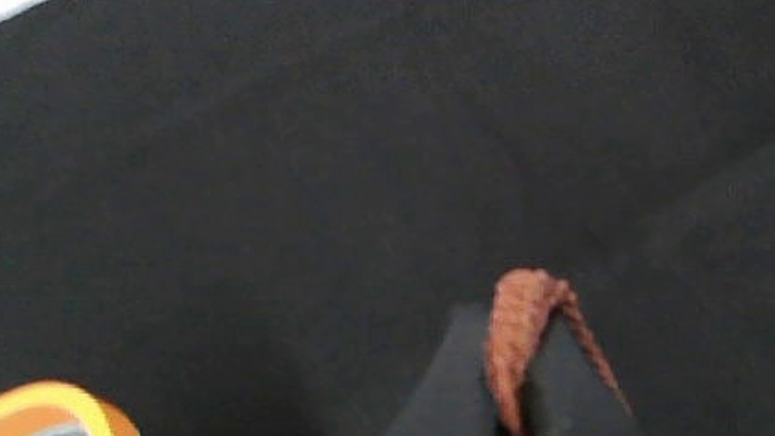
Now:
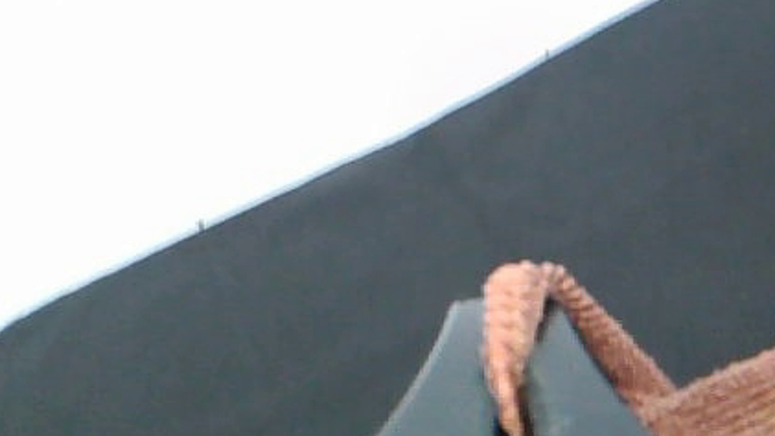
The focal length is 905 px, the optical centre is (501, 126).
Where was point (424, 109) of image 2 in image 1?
out of view
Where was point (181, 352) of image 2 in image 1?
[113, 71]
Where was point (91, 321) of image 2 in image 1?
[27, 44]
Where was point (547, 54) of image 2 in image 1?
out of view
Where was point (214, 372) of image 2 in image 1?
[144, 88]
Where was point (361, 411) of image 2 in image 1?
[272, 118]
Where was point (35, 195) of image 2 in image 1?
out of view
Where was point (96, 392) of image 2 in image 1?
[41, 105]
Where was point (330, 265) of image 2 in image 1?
out of view
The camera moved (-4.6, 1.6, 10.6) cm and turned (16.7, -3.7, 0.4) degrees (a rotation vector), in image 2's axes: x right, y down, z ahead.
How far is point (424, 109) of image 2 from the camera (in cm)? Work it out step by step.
Same point in image 1: out of view, so can't triangulate
Depth by eye ≈ 96.9 cm
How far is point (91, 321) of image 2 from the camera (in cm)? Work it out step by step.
Same point in image 1: (27, 44)
Lens distortion: small
Without the rotation = (27, 44) rotated by (-16.7, 3.7, -0.4) degrees = (93, 312)
Disparity in y = 312 - 321 = -9 px, too small to triangulate
Depth by eye ≈ 83.7 cm
